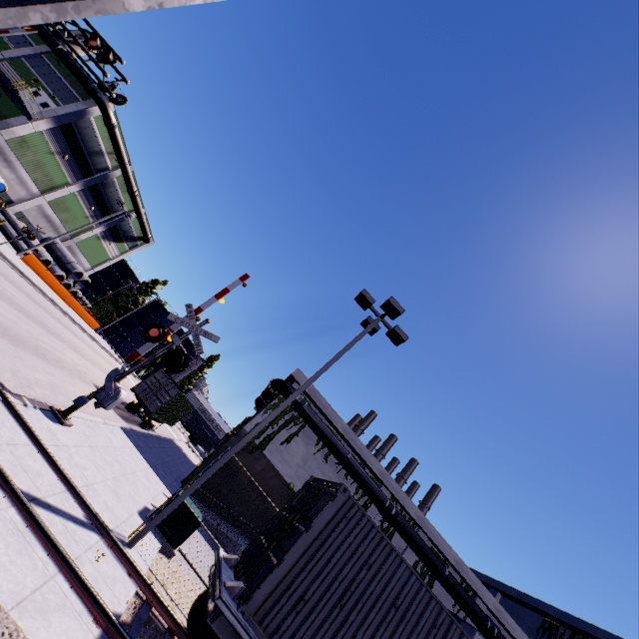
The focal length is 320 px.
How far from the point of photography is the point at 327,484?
7.26 m

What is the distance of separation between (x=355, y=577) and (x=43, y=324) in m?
21.5

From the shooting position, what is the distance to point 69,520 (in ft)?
20.0

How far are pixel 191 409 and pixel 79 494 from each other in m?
25.7

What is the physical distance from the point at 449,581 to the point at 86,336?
39.5 meters

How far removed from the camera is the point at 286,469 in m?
22.7

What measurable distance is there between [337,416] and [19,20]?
24.3 meters

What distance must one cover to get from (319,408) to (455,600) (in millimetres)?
15472

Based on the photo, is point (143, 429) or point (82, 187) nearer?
point (143, 429)

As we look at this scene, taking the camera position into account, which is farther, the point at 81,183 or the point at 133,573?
the point at 81,183

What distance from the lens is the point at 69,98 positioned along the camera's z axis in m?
31.3

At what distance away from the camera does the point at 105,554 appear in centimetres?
639

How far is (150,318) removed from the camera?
6725cm

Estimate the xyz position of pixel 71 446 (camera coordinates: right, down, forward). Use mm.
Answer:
(-6771, 3474, 8719)

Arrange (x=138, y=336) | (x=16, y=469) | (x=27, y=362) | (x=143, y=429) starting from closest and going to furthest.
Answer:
(x=16, y=469)
(x=27, y=362)
(x=143, y=429)
(x=138, y=336)

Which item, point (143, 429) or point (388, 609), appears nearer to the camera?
point (388, 609)

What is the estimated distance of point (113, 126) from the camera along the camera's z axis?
3250 cm

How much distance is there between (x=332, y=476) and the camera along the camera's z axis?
76.7 feet

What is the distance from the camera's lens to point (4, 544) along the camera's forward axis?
432 cm

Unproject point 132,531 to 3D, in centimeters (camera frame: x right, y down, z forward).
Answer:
(-488, 553, 833)

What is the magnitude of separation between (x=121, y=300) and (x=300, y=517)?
73.5 meters

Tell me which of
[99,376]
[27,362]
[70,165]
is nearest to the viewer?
[27,362]

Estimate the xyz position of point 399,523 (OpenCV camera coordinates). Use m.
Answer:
(5.53, 14.06, 22.00)
